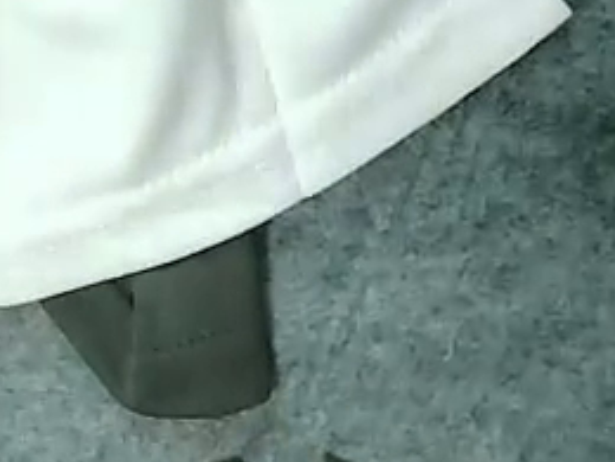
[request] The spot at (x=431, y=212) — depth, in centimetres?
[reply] around 22.8 cm
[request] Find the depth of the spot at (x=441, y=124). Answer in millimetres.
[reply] around 226 mm
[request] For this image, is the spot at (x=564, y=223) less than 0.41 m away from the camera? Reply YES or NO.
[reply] YES
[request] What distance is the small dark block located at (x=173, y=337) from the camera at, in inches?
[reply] around 8.8 in
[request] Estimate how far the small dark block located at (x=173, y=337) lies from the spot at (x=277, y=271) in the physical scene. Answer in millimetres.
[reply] around 27 mm
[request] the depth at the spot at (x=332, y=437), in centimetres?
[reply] around 23.5 cm
